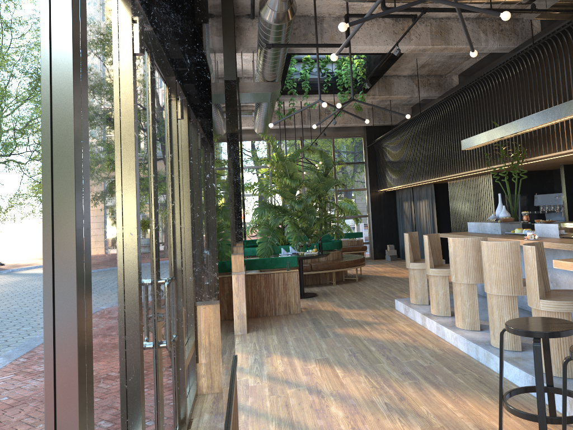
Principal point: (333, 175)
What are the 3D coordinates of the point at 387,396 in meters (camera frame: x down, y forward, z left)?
(1.74, 3.90, -0.42)

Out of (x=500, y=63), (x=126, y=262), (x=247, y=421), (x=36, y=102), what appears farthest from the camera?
(x=500, y=63)

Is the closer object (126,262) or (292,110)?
(126,262)

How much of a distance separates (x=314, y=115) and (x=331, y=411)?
36.4 feet

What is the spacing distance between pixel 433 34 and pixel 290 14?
3.32 metres

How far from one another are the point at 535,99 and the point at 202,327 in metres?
6.27

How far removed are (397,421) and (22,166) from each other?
3.06 metres

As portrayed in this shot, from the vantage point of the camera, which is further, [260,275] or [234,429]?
[260,275]

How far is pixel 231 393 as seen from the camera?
1938 mm

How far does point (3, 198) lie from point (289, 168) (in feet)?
32.4

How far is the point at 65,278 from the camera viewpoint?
54.2 inches

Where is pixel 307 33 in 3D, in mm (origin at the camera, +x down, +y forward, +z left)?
(-2133, 7501, 402)

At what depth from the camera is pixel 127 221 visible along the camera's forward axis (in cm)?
148

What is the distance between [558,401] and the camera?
11.2ft

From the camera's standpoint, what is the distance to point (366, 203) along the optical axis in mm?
15106

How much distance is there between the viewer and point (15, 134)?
1184mm

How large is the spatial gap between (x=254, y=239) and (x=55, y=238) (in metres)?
12.9

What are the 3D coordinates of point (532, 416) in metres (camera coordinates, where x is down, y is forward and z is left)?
(1.39, 2.86, -1.14)

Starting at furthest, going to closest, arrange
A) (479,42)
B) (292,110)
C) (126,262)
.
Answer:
1. (292,110)
2. (479,42)
3. (126,262)

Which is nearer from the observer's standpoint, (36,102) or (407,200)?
(36,102)

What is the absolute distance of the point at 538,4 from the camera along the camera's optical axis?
16.5 feet

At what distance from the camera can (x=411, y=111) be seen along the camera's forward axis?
1469cm

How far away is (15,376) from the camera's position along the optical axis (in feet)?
3.72
